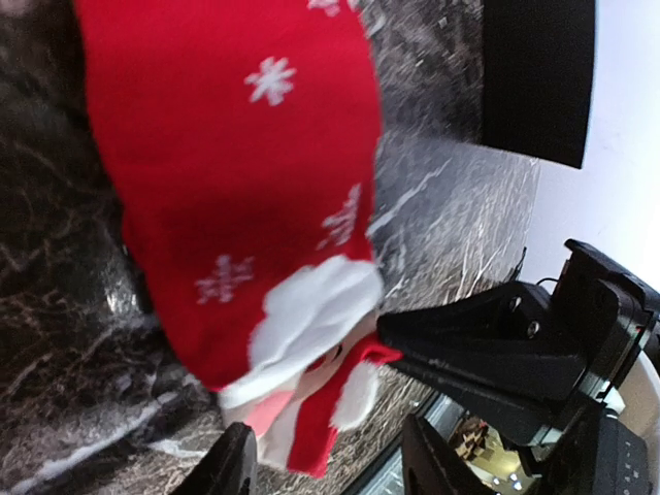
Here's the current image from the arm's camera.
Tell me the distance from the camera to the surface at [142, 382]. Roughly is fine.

about 79 millimeters

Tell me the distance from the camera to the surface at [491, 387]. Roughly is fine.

about 114 millimeters

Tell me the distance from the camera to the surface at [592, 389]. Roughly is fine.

about 94 millimeters

